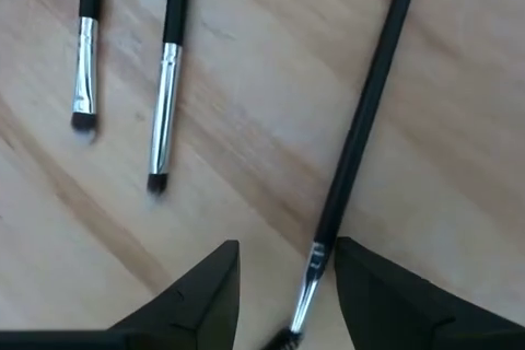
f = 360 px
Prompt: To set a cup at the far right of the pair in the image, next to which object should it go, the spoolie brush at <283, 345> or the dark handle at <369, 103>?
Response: The dark handle

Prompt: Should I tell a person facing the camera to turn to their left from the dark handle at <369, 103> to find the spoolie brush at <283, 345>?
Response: No

